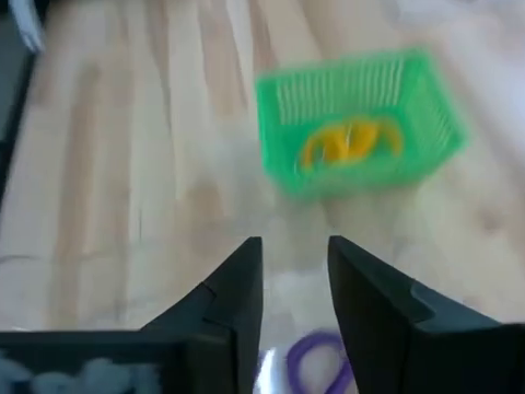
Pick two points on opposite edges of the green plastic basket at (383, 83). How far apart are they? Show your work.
Physical size ~ 11.6 cm
Edge pixels: (348, 58), (370, 185)
Size in pixels = sqrt((370 - 348)**2 + (185 - 58)**2) = 129 px
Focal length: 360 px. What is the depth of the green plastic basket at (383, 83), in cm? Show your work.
Depth = focal length * physical size / size in pixels = 360 * 11.6 / 129 = 32.4 cm
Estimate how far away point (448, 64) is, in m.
0.379
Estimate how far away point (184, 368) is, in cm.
3.5
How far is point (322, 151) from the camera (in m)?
0.328
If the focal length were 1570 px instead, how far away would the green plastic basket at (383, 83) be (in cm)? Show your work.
Depth = focal length * physical size / size in pixels = 1570 * 11.6 / 129 = 141.2 cm
